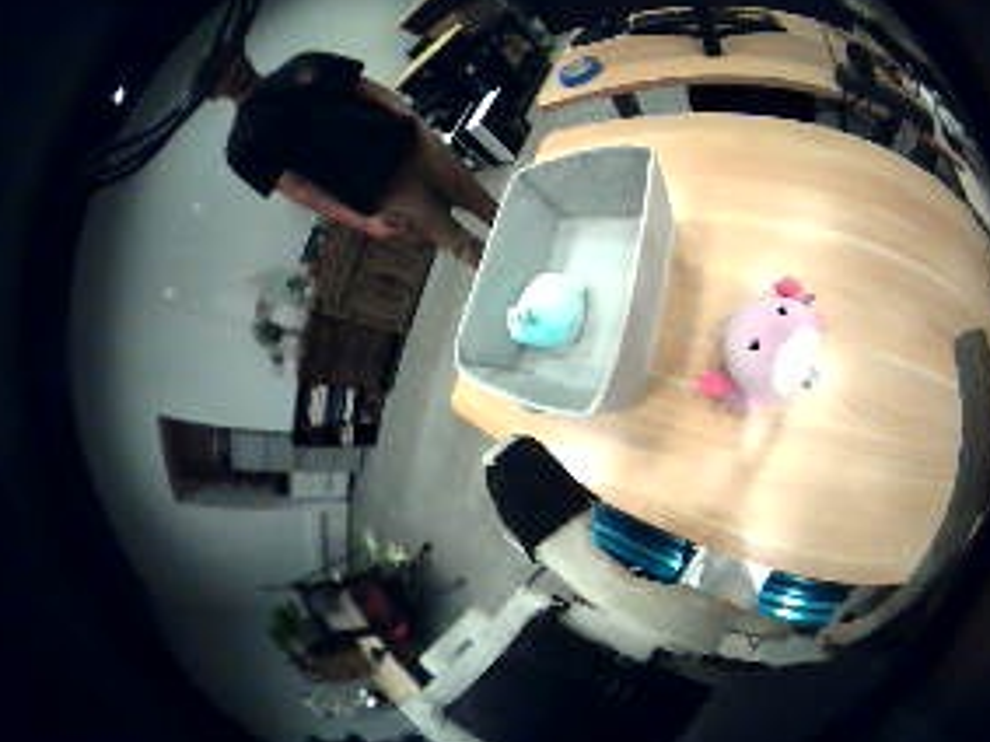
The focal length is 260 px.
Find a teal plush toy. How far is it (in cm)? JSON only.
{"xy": [547, 309], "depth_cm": 37.9}
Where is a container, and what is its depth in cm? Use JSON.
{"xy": [613, 187], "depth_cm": 36.5}
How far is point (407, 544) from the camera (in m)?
1.736
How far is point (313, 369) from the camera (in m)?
1.658
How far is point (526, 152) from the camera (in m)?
1.846
